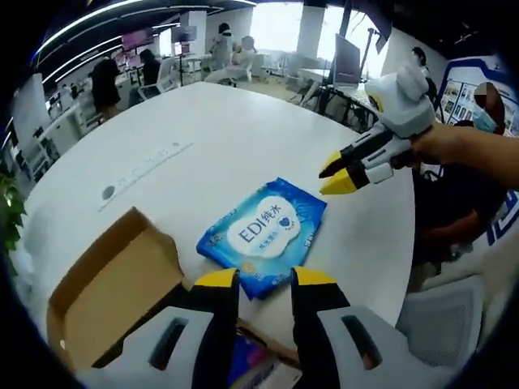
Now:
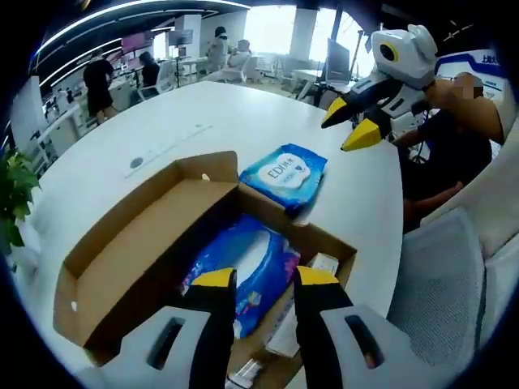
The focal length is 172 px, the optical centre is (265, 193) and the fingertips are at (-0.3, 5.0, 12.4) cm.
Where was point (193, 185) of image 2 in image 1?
[147, 248]
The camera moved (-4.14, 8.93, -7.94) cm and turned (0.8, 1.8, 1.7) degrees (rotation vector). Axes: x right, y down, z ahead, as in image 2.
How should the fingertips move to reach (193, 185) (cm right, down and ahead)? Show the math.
In image 1: (147, 248)
Lens distortion: too large to triangulate
Depth by eye ≈ 24.4 cm
Right of the camera ≈ -11.0 cm
Down from the camera ≈ -1.2 cm
From the fingertips = (right, down, depth) - fingertips = (-11.0, -1.2, 24.4) - (-0.3, 5.0, 12.4) = (-10.7, -6.2, 12.0) cm
Would the fingertips close on that exact spot? no
